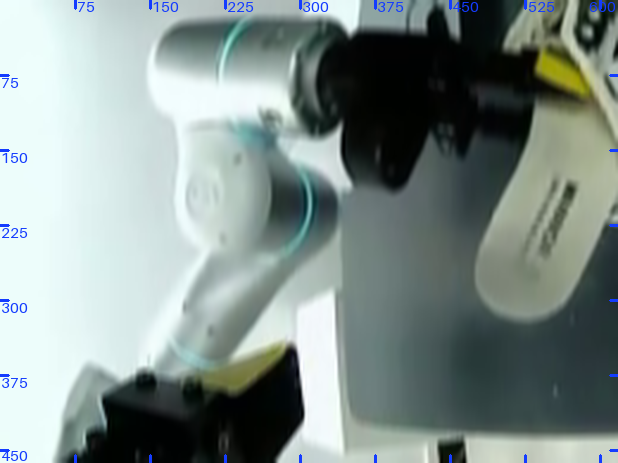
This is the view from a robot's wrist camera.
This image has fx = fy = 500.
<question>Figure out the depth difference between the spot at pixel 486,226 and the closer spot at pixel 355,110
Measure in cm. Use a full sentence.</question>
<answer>Compared with the spot at pixel 355,110, the spot at pixel 486,226 is farther from the lens by 16.4 cm.</answer>
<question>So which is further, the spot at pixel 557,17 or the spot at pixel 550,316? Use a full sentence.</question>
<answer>In this photo, of the spot at pixel 557,17 and the spot at pixel 550,316, the more distant one is the spot at pixel 550,316.</answer>
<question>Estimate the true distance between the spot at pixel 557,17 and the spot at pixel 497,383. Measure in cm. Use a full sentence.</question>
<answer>From the spot at pixel 557,17 to the spot at pixel 497,383 it is 33.8 cm.</answer>
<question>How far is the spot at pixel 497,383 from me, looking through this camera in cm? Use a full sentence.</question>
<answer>The z-distance from the camera to the spot at pixel 497,383 is 44.7 cm.</answer>
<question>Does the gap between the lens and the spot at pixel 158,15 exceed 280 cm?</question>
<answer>no</answer>
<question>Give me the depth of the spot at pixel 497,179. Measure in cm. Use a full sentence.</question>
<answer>The z-distance from the camera to the spot at pixel 497,179 is 47.3 cm.</answer>
